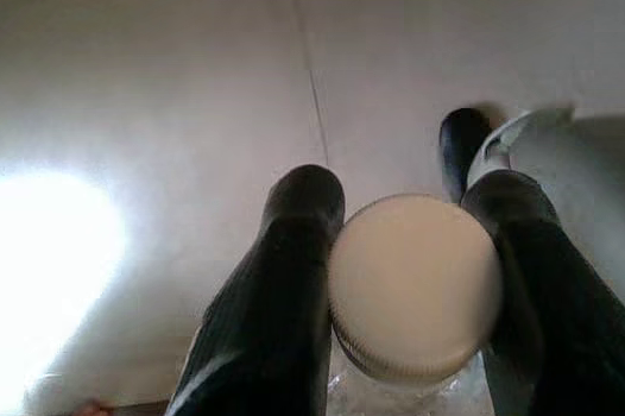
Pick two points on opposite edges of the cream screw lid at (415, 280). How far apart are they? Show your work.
Actual size ~ 2.9 cm
Edge pixels: (415, 195), (415, 383)
Apparent size = 383 - 195 = 188 px
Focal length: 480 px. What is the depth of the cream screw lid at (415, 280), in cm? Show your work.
Depth = focal length * actual size / apparent size = 480 * 2.9 / 188 = 7.4 cm
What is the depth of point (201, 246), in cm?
69.4
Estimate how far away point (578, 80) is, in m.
0.60
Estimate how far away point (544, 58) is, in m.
0.60
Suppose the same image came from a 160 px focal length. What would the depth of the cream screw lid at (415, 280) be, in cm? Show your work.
Depth = focal length * actual size / apparent size = 160 * 2.9 / 188 = 2.5 cm
